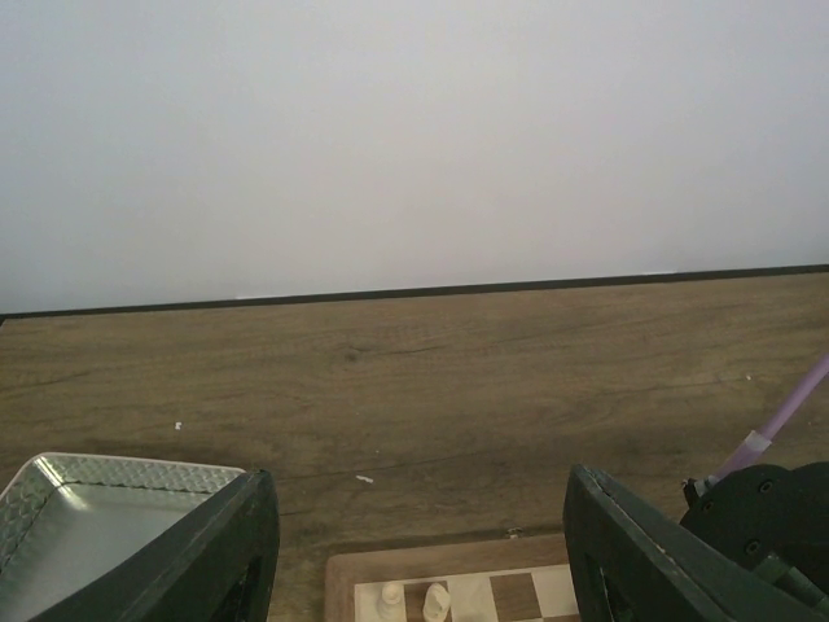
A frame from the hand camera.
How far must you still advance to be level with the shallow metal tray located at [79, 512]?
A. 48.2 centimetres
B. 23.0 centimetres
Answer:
B
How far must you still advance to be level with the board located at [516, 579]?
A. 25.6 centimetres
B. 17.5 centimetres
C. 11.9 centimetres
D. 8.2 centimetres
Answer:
B
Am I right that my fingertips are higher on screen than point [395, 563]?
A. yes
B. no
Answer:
A
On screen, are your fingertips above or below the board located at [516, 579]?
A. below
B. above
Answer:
B
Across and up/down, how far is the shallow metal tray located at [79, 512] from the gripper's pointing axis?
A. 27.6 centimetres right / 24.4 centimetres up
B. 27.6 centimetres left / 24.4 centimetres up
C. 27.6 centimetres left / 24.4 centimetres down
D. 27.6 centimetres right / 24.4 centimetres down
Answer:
C
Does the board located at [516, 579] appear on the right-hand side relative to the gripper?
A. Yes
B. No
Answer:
A
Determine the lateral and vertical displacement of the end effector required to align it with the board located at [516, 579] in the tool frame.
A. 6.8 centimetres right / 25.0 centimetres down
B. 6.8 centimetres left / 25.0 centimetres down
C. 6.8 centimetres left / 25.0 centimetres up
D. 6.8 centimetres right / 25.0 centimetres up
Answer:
A
